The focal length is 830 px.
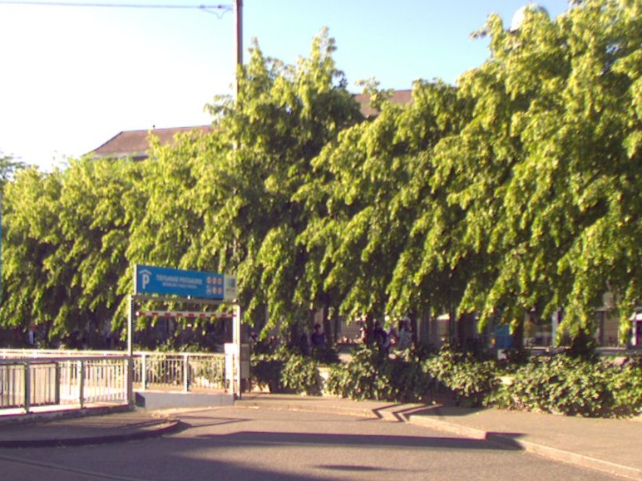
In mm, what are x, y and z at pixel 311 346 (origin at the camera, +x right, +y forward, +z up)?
(-274, 21112, -2612)

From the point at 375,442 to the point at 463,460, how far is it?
1.86 metres

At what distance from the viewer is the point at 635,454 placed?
11.0 metres

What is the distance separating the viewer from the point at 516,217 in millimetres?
15658

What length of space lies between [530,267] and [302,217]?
5.59m

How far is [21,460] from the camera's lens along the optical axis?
10282 mm

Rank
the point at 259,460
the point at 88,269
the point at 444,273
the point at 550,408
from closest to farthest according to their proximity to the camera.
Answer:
the point at 259,460 < the point at 550,408 < the point at 444,273 < the point at 88,269

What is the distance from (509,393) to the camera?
16.3 m

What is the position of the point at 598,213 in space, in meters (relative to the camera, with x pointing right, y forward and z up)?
(4.56, 15.32, 0.41)

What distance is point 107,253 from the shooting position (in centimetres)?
2609

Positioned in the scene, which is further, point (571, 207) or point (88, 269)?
point (88, 269)

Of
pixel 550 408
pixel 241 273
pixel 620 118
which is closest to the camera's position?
pixel 620 118

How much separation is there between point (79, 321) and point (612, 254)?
1862 cm

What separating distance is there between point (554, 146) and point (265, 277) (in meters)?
7.36

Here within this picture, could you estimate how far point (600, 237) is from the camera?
45.7 ft

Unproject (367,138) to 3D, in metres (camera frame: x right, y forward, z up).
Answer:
(0.88, 18.11, 2.06)

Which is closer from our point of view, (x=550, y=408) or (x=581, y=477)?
(x=581, y=477)

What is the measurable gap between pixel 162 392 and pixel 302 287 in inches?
176

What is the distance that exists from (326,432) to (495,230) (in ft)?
17.1

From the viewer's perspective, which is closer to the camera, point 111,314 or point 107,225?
point 107,225

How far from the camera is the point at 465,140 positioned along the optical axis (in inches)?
664

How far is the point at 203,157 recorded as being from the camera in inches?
885

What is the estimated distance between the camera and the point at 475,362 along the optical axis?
703 inches
